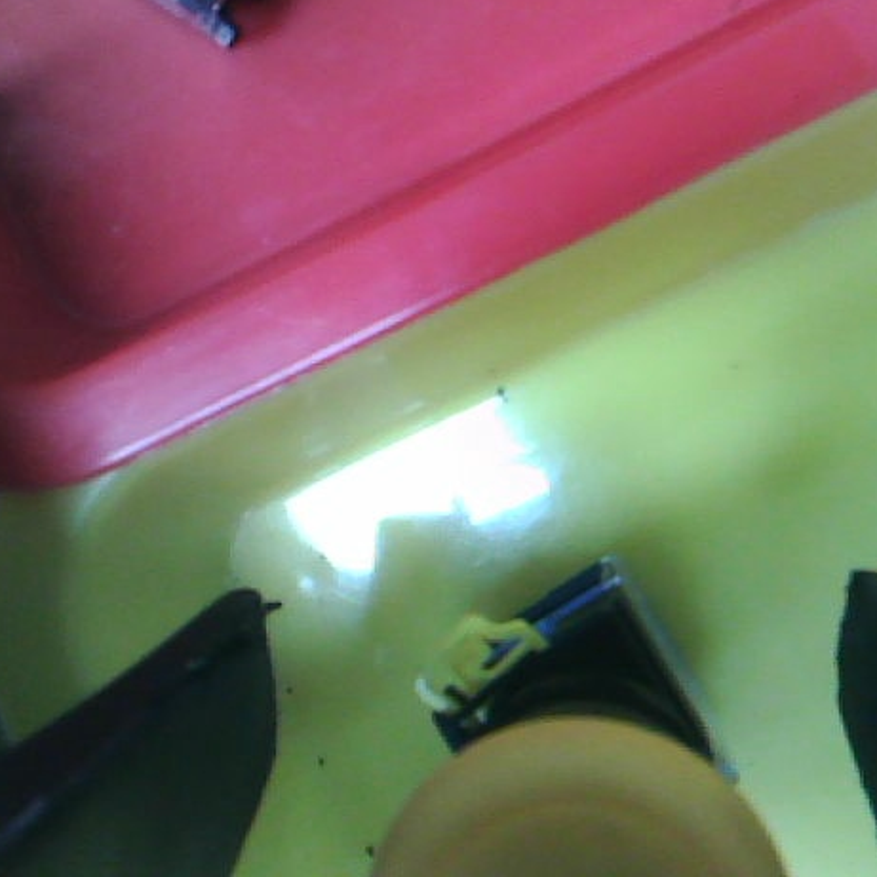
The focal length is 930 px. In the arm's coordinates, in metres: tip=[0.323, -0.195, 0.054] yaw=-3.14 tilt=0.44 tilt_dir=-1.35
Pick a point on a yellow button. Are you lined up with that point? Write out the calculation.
Yellow button: at (575, 792)
Going straight down, the gripper lands at: (566, 654)
Offset right in the picture ≈ 0.004 m
Offset up in the picture ≈ -0.004 m
Picture right, in the arm's axes = (cos(yaw), sin(yaw)) = (cos(-3.14), sin(-3.14)) = (-1.000, -0.002)
Picture up, in the arm's axes = (-sin(yaw), cos(yaw)) = (0.002, -1.000)
Move = offset right · picture right + offset up · picture up = 0.004 · (-1.000, -0.002) + (-0.004) · (0.002, -1.000) = (-0.004, 0.004) m
Target = tip + move = (0.323, -0.195) + (-0.004, 0.004) = (0.319, -0.191) m
Length of the move = √((-0.004)² + 0.004²) = 0.006 m
Lined up (within 0.02 m)? 0.006 < 0.02, so yes
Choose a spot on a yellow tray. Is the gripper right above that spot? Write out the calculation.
Yellow tray: at (860, 402)
Going straight down, the gripper lands at: (566, 654)
Offset right in the picture ≈ 0.045 m
Offset up in the picture ≈ 0.033 m
Picture right, in the arm's axes = (cos(yaw), sin(yaw)) = (cos(-3.14), sin(-3.14)) = (-1.000, -0.002)
Picture up, in the arm's axes = (-sin(yaw), cos(yaw)) = (0.002, -1.000)
Move = offset right · picture right + offset up · picture up = 0.045 · (-1.000, -0.002) + 0.033 · (0.002, -1.000) = (-0.045, -0.033) m
Target = tip + move = (0.323, -0.195) + (-0.045, -0.033) = (0.278, -0.228) m
Length of the move = √((-0.045)² + (-0.033)²) = 0.056 m
Lined up (within 0.02 m)? 0.056 ≥ 0.02, so no
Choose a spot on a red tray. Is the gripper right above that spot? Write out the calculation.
Red tray: at (330, 175)
Going straight down, the gripper lands at: (566, 654)
Offset right in the picture ≈ -0.040 m
Offset up in the picture ≈ 0.073 m
Picture right, in the arm's axes = (cos(yaw), sin(yaw)) = (cos(-3.14), sin(-3.14)) = (-1.000, -0.002)
Picture up, in the arm's axes = (-sin(yaw), cos(yaw)) = (0.002, -1.000)
Move = offset right · picture right + offset up · picture up = -0.040 · (-1.000, -0.002) + 0.073 · (0.002, -1.000) = (0.040, -0.073) m
Target = tip + move = (0.323, -0.195) + (0.040, -0.073) = (0.363, -0.268) m
Length of the move = √(0.040² + (-0.073)²) = 0.083 m
Lined up (within 0.02 m)? 0.083 ≥ 0.02, so no
